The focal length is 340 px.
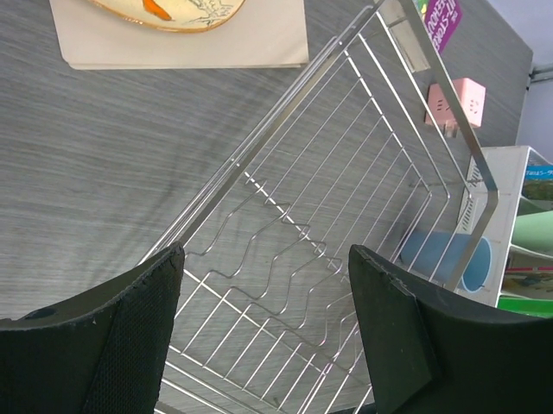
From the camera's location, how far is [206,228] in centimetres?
34.5

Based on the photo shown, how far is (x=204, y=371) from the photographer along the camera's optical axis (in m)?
0.36

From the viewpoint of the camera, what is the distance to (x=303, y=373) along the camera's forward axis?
0.44m

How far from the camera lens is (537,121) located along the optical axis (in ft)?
2.37

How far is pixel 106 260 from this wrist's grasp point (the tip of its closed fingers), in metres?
0.21

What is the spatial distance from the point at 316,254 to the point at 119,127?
0.866ft

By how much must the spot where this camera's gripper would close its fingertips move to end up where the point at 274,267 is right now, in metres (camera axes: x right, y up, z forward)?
(0.000, -0.050, 0.245)

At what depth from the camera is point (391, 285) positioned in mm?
97

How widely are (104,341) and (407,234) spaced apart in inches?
20.04

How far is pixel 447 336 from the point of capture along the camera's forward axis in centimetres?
6.8

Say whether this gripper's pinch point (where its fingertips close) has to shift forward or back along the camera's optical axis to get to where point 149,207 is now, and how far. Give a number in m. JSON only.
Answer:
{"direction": "forward", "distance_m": 0.161}

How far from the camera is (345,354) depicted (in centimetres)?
47.8

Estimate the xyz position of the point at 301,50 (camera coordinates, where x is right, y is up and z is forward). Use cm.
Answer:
(2.7, 17.2, 36.6)

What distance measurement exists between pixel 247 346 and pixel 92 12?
13.85 inches

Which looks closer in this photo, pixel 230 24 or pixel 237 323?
pixel 230 24

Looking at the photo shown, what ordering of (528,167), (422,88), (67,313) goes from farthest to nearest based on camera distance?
(528,167), (422,88), (67,313)

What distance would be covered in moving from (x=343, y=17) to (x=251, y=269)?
324 mm

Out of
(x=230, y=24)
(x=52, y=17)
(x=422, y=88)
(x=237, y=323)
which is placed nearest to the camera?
(x=52, y=17)

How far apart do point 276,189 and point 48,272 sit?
226 millimetres

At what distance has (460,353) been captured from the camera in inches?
2.48

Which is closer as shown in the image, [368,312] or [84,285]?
[368,312]

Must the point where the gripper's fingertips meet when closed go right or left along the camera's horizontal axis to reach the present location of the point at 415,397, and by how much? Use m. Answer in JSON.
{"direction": "right", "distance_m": 0.037}

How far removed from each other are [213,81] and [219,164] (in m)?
0.08

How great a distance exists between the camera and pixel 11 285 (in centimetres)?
26.0

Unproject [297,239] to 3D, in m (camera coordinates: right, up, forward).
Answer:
(0.024, -0.037, 0.410)

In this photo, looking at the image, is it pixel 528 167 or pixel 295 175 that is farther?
pixel 528 167

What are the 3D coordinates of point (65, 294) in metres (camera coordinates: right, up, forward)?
(-0.177, -0.072, 0.280)
